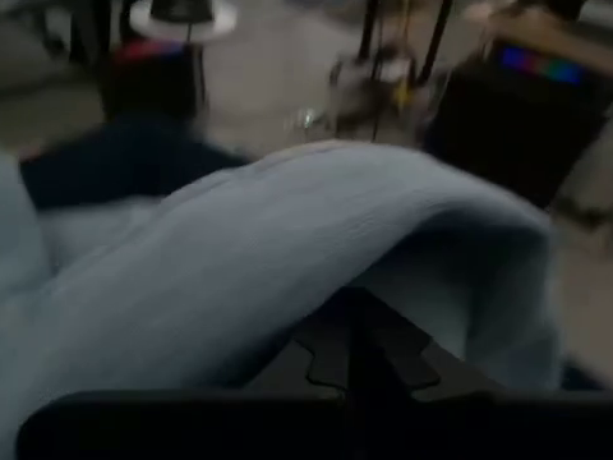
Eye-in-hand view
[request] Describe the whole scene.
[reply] A large piece of light blue-grey fabric is draped or folded across the middle of the view, just beyond the dark gripper at the bottom. Behind it is a dim, blurry room with a pale floor, dark boxy objects and some upright legs or poles. Small patches of colour show on the dark boxy objects at the top left and top right.
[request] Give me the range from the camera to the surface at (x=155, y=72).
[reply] 6.0 ft
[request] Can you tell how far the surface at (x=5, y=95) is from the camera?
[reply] 7.0 ft
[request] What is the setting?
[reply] It is a dim indoor room with a pale floor and dark furniture or equipment.
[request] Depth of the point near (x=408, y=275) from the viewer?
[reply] 0.4 ft
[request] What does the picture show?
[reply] A dark, blurry view of pale blue-grey cloth in front of a gripper, with a cluttered room behind it.
